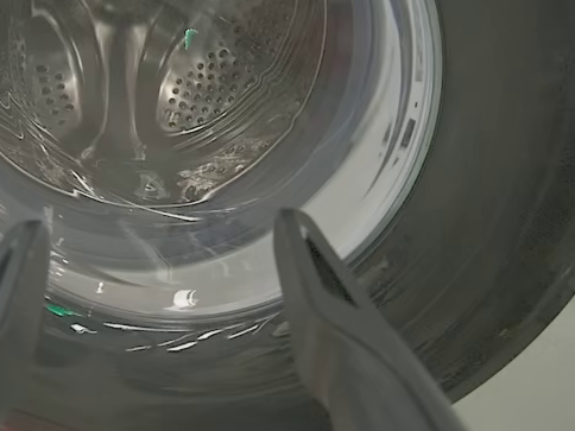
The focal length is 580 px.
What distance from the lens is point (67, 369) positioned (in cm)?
34.9

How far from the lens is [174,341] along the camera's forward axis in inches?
14.78

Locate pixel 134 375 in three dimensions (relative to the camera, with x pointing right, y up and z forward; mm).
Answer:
(-93, -98, 361)

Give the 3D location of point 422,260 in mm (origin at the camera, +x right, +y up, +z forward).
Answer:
(70, -22, 334)

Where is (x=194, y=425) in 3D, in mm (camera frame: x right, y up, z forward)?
(-56, -124, 362)

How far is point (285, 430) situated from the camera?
1.222 feet

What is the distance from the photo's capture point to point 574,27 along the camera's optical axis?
0.264 metres

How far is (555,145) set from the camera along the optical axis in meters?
0.291

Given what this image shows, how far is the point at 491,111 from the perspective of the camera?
296 millimetres

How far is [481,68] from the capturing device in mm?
291

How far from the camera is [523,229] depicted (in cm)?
31.1

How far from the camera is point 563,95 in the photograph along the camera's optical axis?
0.280 m
